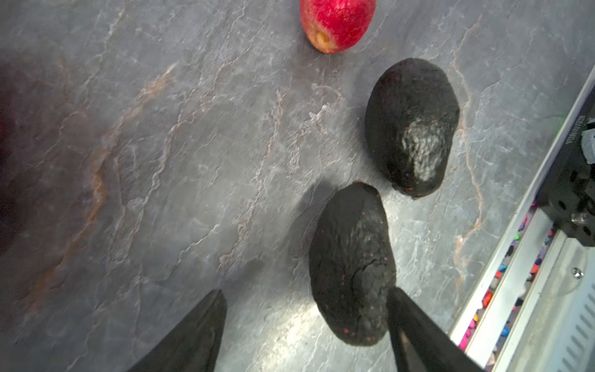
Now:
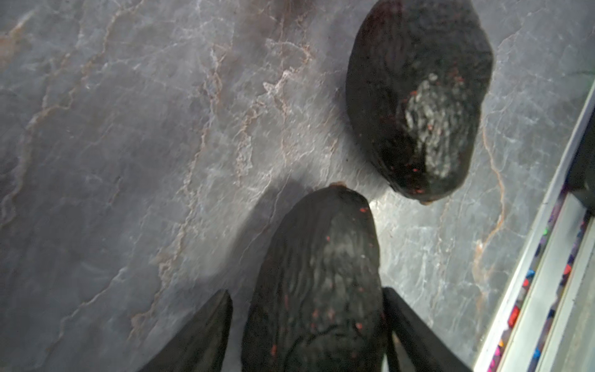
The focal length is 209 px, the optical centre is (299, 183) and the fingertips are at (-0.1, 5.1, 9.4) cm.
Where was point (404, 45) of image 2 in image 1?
[402, 100]
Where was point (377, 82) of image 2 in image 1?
[385, 119]
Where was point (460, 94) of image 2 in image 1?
[436, 130]
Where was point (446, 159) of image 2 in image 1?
[427, 169]
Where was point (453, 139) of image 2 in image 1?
[431, 157]
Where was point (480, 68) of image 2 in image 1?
[448, 115]
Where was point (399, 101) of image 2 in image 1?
[398, 132]
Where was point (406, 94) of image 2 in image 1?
[402, 128]
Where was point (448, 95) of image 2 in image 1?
[428, 130]
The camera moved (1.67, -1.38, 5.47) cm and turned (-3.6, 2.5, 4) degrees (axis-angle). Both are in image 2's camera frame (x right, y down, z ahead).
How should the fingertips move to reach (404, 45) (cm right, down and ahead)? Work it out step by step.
Same point in image 1: (402, 100)
Lens distortion: small
Corrected for the turn = (402, 100) rotated by (3.6, -2.5, -4) degrees = (387, 79)
Parallax in y = 79 - 45 = 34 px
Pixels from centre = 79 - 183 = -104 px
Depth = (focal length * move down - pixels from centre * move ahead) / parallax = (209 * (-1.38) - (-104) * 5.47) / 34 = (-288.42 - (-568.88)) / 34 = 280.46 / 34 = 8.2 cm
Right of the camera ~ 4.2 cm
Down from the camera ~ -5.1 cm
Offset = (right, down, depth) - fingertips = (4.2, -5.1, 8.2) - (-0.1, 5.1, 9.4) = (4.3, -10.2, -1.2) cm
Between the fingers? no
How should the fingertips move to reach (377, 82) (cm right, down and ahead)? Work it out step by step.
Same point in image 1: (385, 119)
Lens distortion: small
Corrected for the turn = (385, 119) rotated by (3.6, -2.5, -4) degrees = (371, 100)
Parallax in y = 100 - 82 = 18 px
Pixels from centre = 100 - 183 = -83 px
Depth = (focal length * move down - pixels from centre * move ahead) / parallax = (209 * (-1.38) - (-83) * 5.47) / 18 = (-288.42 - (-454.01)) / 18 = 165.59 / 18 = 9.2 cm
Right of the camera ~ 3.4 cm
Down from the camera ~ -4.2 cm
Offset = (right, down, depth) - fingertips = (3.4, -4.2, 9.2) - (-0.1, 5.1, 9.4) = (3.5, -9.3, -0.2) cm
Between the fingers? no
